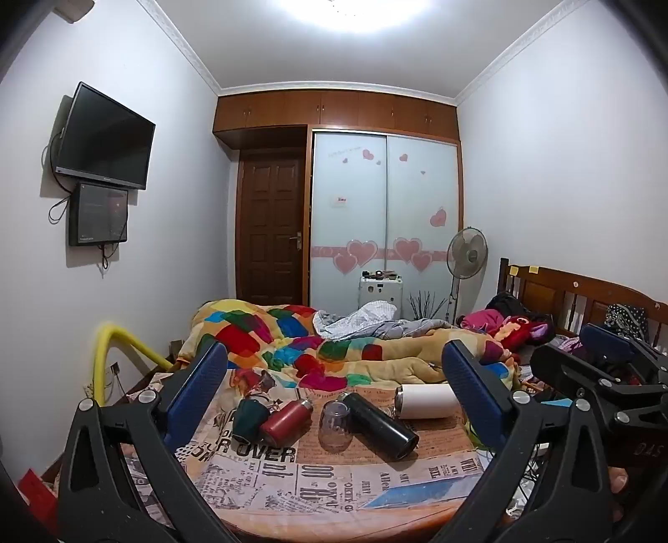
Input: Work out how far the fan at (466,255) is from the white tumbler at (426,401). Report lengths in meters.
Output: 1.67
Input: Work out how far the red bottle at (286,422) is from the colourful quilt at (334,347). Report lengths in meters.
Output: 0.60
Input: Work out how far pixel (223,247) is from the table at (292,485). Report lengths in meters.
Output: 2.85
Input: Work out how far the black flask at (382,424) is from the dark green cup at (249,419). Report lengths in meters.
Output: 0.27
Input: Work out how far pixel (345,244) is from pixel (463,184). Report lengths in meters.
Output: 1.37
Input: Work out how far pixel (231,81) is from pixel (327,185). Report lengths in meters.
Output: 1.54
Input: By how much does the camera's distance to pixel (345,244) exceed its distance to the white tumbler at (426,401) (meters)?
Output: 1.91
